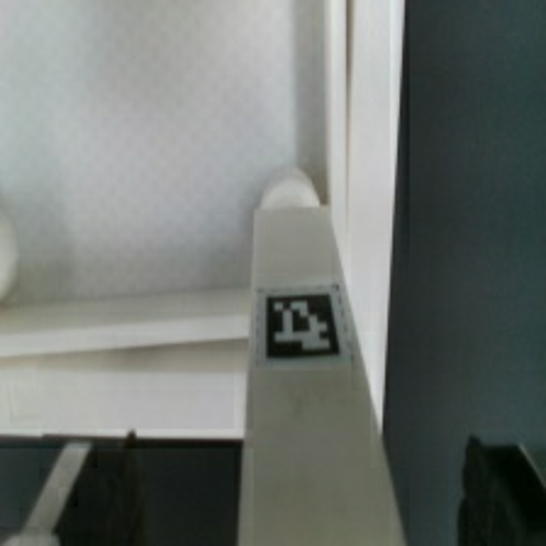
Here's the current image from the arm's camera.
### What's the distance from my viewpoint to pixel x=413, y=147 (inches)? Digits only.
7.7

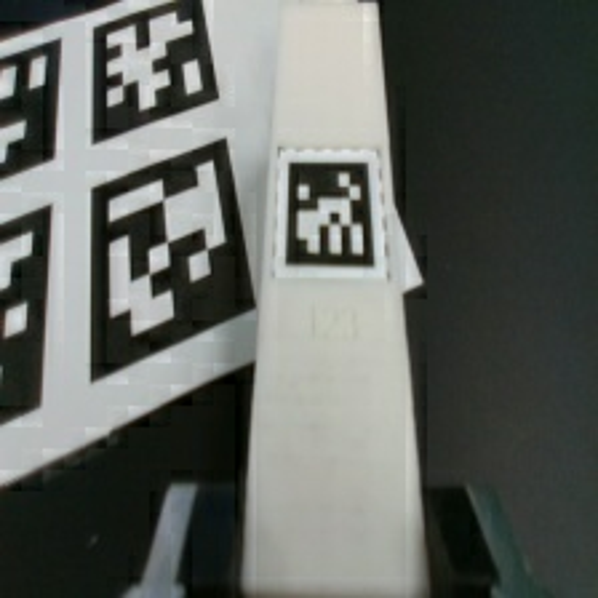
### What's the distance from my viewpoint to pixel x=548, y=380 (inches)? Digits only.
4.5

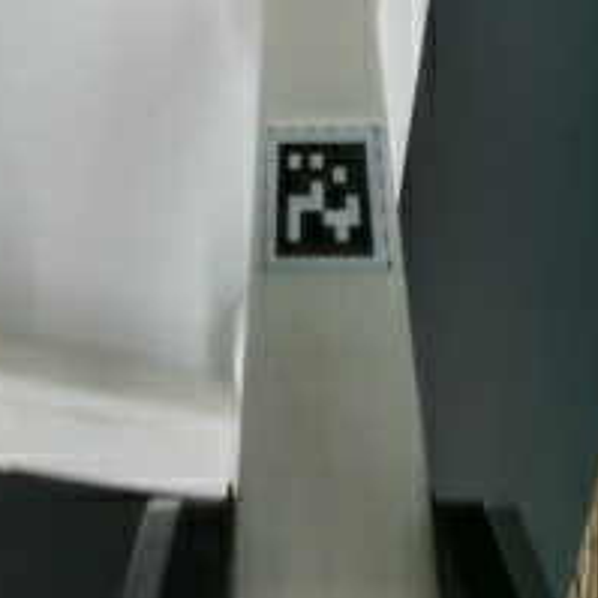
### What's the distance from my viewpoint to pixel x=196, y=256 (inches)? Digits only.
9.6

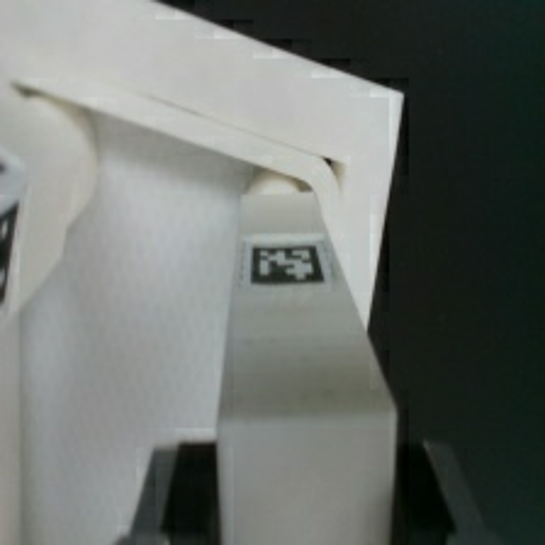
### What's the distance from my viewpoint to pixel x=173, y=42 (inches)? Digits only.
6.0

